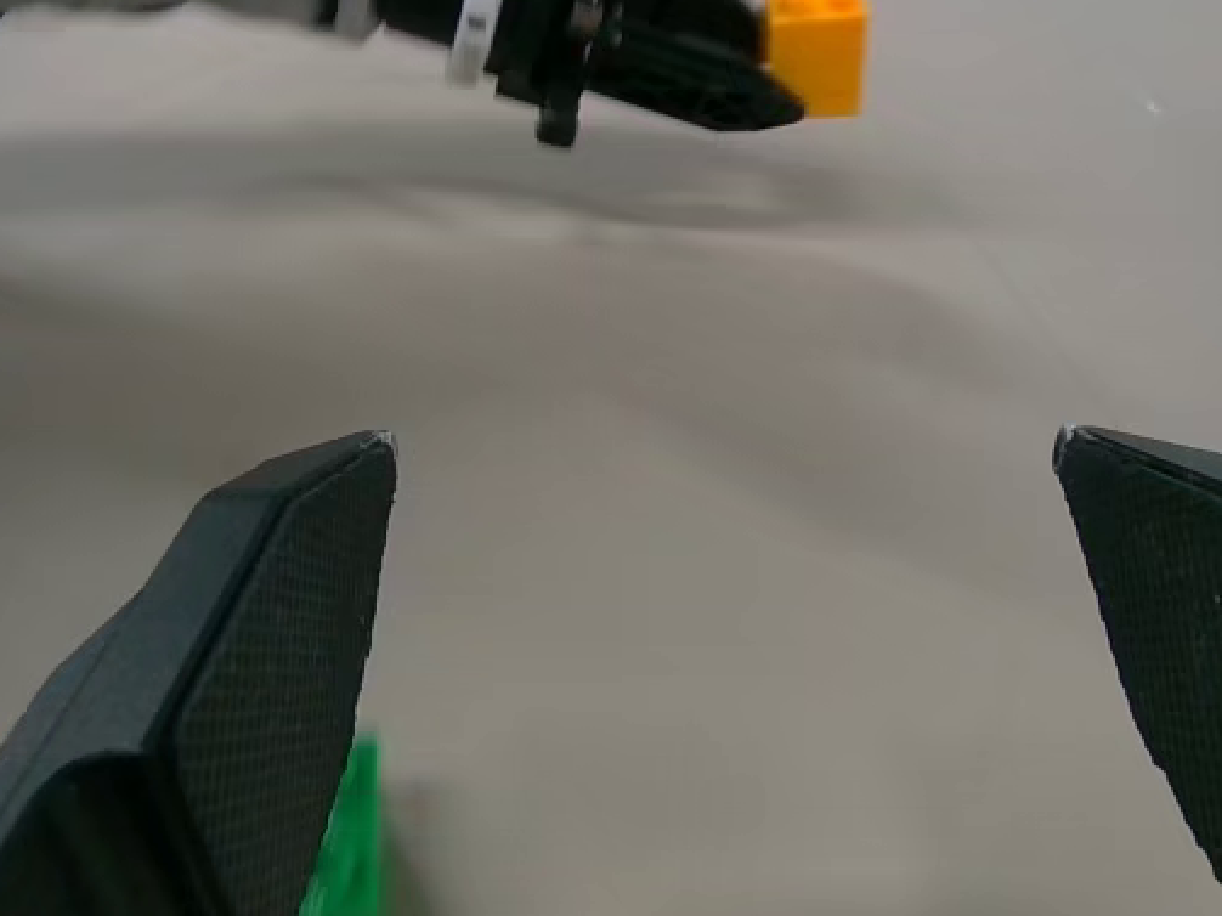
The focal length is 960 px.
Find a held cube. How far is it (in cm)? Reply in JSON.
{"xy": [812, 37], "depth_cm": 33.2}
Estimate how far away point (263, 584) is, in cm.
6.8
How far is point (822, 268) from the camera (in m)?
0.345
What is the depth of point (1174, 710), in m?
0.081
